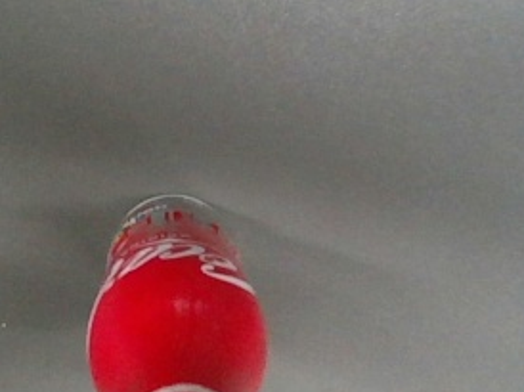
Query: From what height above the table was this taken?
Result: 30.4 cm
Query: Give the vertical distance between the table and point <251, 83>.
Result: 0.0 cm
